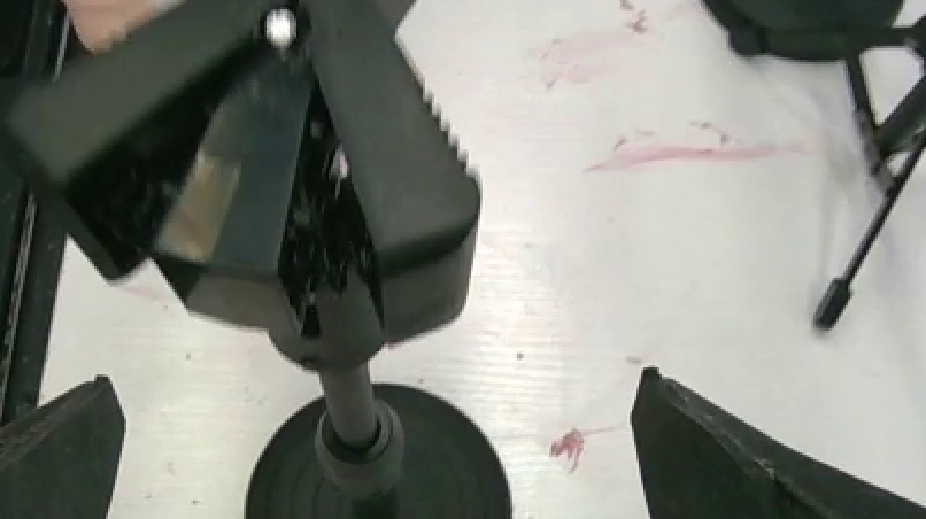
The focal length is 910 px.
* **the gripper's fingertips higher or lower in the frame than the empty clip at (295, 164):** Lower.
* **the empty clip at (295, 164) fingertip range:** 63 mm.
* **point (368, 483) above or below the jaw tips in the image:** Below.
